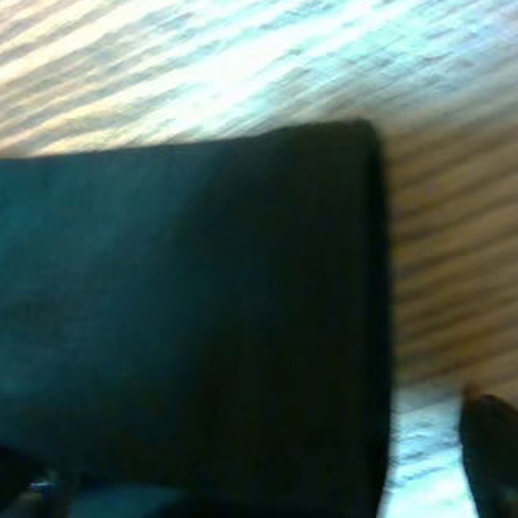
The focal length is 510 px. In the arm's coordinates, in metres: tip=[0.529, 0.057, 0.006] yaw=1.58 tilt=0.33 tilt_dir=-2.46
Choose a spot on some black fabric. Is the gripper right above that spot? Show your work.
Black fabric: pixel (114, 305)
Spot straight below the gripper: (272, 416)
Offset right in the picture ≈ -0.033 m
Offset up in the picture ≈ 0.020 m
Picture right, in the arm's axes = (cos(yaw), sin(yaw)) = (cos(1.58), sin(1.58)) = (-0.009, 1.000)
Picture up, in the arm's axes = (-sin(yaw), cos(yaw)) = (-1.000, -0.009)
Move = offset right × picture right + offset up × picture up = -0.033 × (-0.009, 1.000) + 0.020 × (-1.000, -0.009) = (-0.020, -0.033) m
New position = tip + move = (0.529, 0.057) + (-0.020, -0.033) = (0.509, 0.024) m
Distance to move = √((-0.020)² + (-0.033)²) = 0.039 m
Lined up (within 0.02 m)? 0.039 ≥ 0.02, so no
